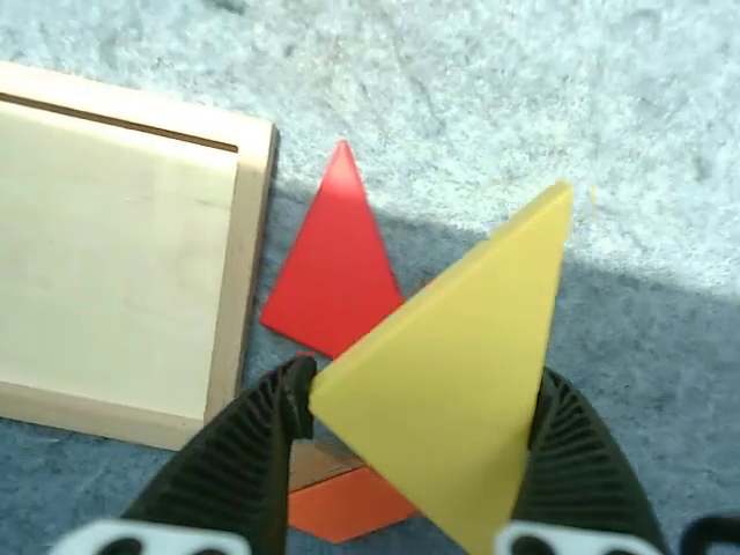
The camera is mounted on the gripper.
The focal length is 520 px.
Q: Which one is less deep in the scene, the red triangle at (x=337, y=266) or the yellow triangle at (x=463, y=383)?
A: the yellow triangle
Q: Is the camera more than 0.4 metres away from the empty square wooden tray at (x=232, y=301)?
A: no
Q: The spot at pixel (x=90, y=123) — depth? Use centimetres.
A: about 16.9 centimetres
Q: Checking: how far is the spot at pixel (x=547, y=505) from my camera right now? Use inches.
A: about 3.2 inches
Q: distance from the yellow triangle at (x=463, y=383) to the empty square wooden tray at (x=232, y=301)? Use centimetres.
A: about 9.2 centimetres
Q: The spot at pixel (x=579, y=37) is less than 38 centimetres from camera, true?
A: yes
